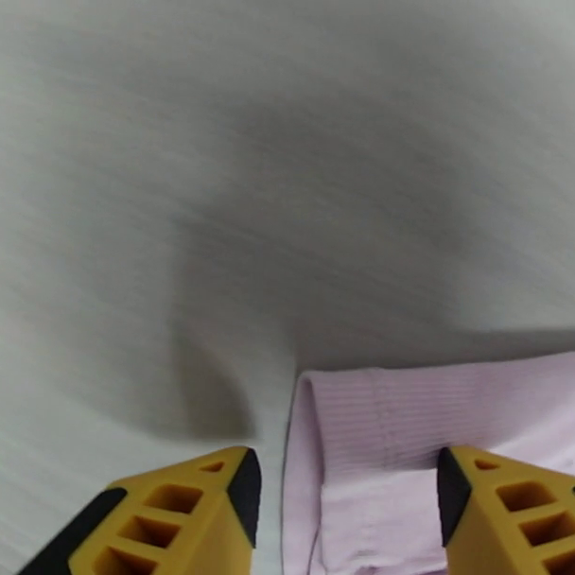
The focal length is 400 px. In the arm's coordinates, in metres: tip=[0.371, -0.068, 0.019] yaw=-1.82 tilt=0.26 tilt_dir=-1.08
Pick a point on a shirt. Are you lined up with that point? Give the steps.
Shirt: at (513, 408)
Spot straight below the gripper: (342, 454)
Gap right in the picture ≈ 0.051 m
Gap up in the picture ≈ 0.006 m
Picture right, in the arm's axes = (cos(yaw), sin(yaw)) = (cos(-1.82), sin(-1.82)) = (-0.247, -0.969)
Picture up, in the arm's axes = (-sin(yaw), cos(yaw)) = (0.969, -0.247)
Move = gap right * picture right + gap up * picture up = 0.051 * (-0.247, -0.969) + 0.006 * (0.969, -0.247) = (-0.007, -0.051) m
Target = tip + move = (0.371, -0.068) + (-0.007, -0.051) = (0.364, -0.119) m
Length of the move = sqrt((-0.007)^2 + (-0.051)^2) = 0.051 m
Lined up (within 0.02 m)? 0.051 >= 0.02, so no
